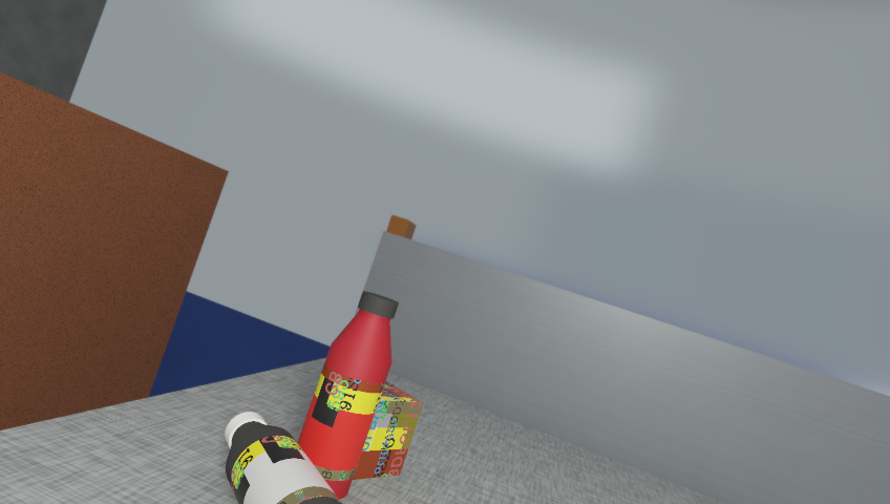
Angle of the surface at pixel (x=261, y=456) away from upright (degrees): 48
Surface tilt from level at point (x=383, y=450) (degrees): 90
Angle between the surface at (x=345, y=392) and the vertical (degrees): 0
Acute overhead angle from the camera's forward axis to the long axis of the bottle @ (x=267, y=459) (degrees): 35
